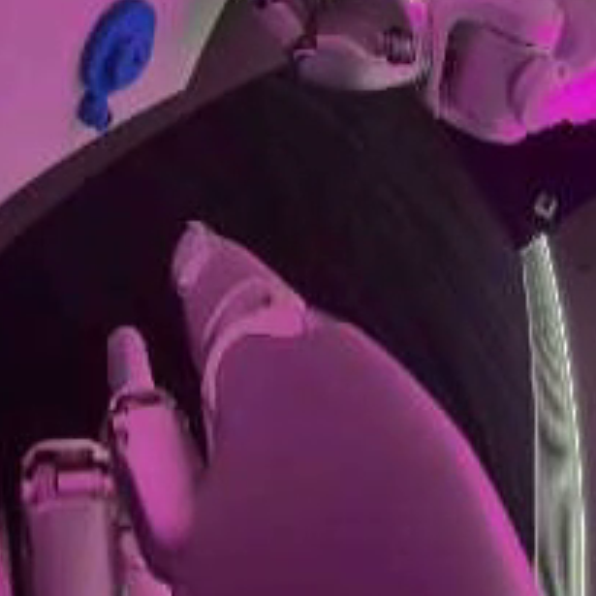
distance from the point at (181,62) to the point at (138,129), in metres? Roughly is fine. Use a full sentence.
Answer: The 3D distance between the point at (181,62) and the point at (138,129) comes to 0.08 m.
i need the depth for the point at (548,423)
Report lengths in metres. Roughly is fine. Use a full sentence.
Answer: The camera sees the point at (548,423) at a depth of 1.59 m.
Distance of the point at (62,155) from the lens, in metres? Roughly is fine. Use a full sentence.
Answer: The camera is separated from the point at (62,155) by 0.26 m.
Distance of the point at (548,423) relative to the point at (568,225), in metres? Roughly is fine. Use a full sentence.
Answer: The distance from the point at (568,225) to the point at (548,423) is 1.43 m.
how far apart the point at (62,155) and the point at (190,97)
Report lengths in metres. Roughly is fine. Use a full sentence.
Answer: The vector from the point at (62,155) to the point at (190,97) has a length of 0.22 m.
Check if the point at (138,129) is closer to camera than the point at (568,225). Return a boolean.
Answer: true
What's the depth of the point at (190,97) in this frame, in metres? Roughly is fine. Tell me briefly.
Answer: The depth of the point at (190,97) is 0.44 m.
